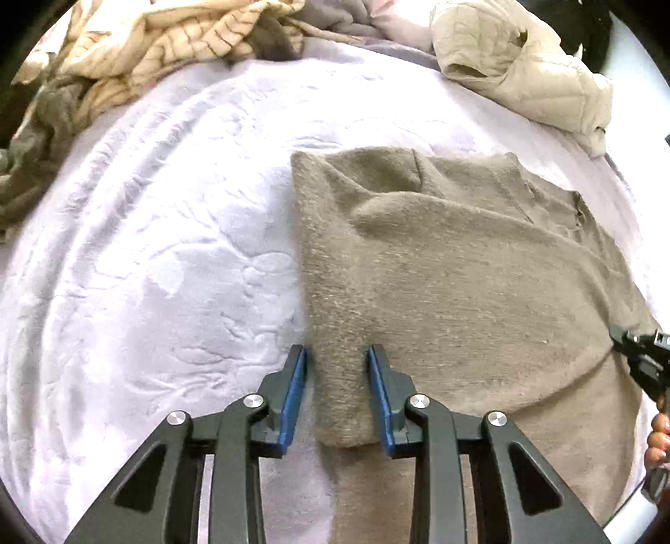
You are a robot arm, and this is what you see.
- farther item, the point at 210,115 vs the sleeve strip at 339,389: point at 210,115
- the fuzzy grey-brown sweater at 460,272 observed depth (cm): 13.3
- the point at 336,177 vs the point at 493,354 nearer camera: point at 493,354
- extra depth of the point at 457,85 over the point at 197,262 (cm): 10.7
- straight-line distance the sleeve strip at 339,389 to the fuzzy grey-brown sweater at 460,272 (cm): 9.1
